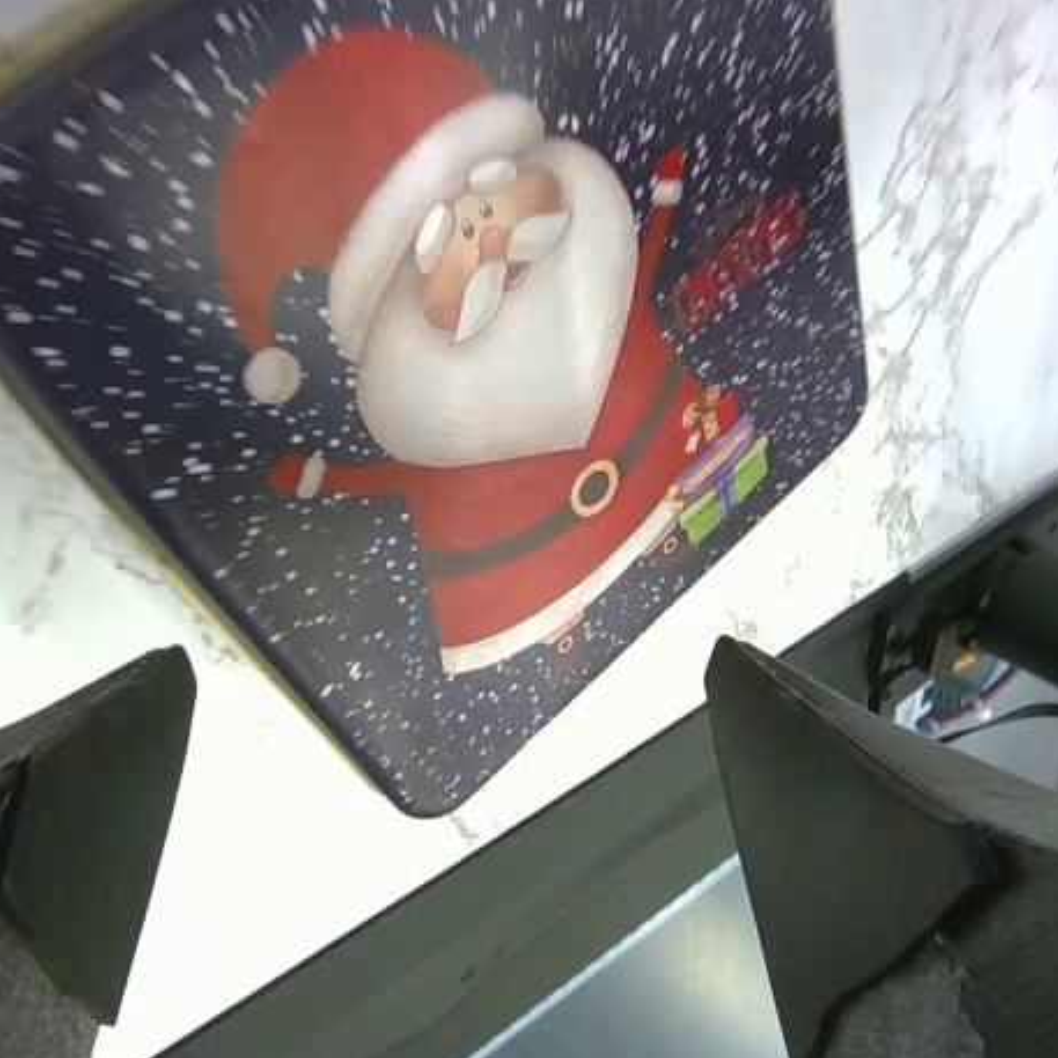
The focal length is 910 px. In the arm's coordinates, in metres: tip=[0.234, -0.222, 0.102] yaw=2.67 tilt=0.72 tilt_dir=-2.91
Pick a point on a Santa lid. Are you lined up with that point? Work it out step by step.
Santa lid: at (373, 128)
Spot straight below the gripper: (362, 600)
Gap right in the image ≈ 0.004 m
Gap up in the image ≈ 0.081 m
Image right, in the arm's axes = (cos(yaw), sin(yaw)) = (cos(2.67), sin(2.67)) = (-0.891, 0.454)
Image up, in the arm's axes = (-sin(yaw), cos(yaw)) = (-0.454, -0.891)
Move = gap right × image right + gap up × image up = 0.004 × (-0.891, 0.454) + 0.081 × (-0.454, -0.891) = (-0.040, -0.070) m
New position = tip + move = (0.234, -0.222) + (-0.040, -0.070) = (0.194, -0.292) m
Length of the move = √((-0.040)² + (-0.070)²) = 0.081 m
Lined up (within 0.02 m)? 0.081 ≥ 0.02, so no
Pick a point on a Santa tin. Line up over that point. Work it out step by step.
Santa tin: at (475, 302)
Spot straight below the gripper: (362, 600)
Gap right in the image ≈ 0.023 m
Gap up in the image ≈ 0.053 m
Image right, in the arm's axes = (cos(yaw), sin(yaw)) = (cos(2.67), sin(2.67)) = (-0.891, 0.454)
Image up, in the arm's axes = (-sin(yaw), cos(yaw)) = (-0.454, -0.891)
Move = gap right × image right + gap up × image up = 0.023 × (-0.891, 0.454) + 0.053 × (-0.454, -0.891) = (-0.045, -0.037) m
New position = tip + move = (0.234, -0.222) + (-0.045, -0.037) = (0.189, -0.259) m
Length of the move = √((-0.045)² + (-0.037)²) = 0.058 m
Lined up before moving (within 0.02 m)? 0.058 ≥ 0.02, so no
